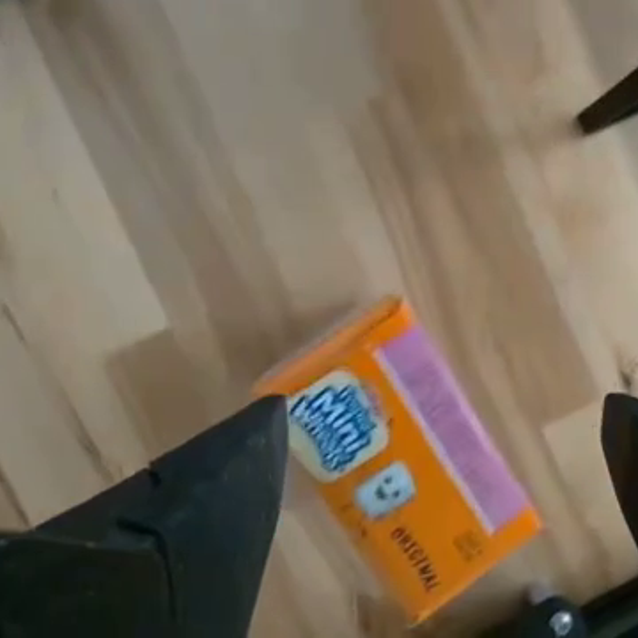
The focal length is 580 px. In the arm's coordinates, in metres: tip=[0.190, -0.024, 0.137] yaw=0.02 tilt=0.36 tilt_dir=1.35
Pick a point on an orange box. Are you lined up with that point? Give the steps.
Orange box: at (401, 463)
Going straight down, the gripper lands at: (433, 396)
Error right in the picture ≈ -0.007 m
Error up in the picture ≈ -0.017 m
Picture right, in the arm's axes = (cos(yaw), sin(yaw)) = (cos(0.02), sin(0.02)) = (1.000, 0.020)
Picture up, in the arm's axes = (-sin(yaw), cos(yaw)) = (-0.020, 1.000)
Move = error right · picture right + error up · picture up = -0.007 · (1.000, 0.020) + (-0.017) · (-0.020, 1.000) = (-0.007, -0.017) m
Goal = tip + move = (0.190, -0.024) + (-0.007, -0.017) = (0.183, -0.041) m
Length of the move = √((-0.007)² + (-0.017)²) = 0.018 m
Lined up (within 0.02 m)? 0.018 < 0.02, so yes
